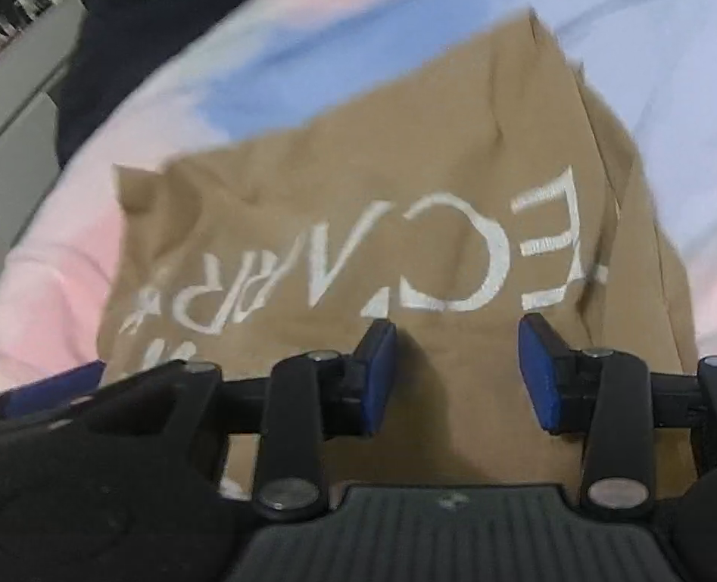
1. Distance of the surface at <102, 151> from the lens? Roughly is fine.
50 cm
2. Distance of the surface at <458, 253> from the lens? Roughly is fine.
16 cm
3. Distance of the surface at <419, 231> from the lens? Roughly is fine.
18 cm
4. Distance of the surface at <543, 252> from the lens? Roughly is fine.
15 cm
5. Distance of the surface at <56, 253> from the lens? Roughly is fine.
41 cm
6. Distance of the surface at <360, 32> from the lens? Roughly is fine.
37 cm
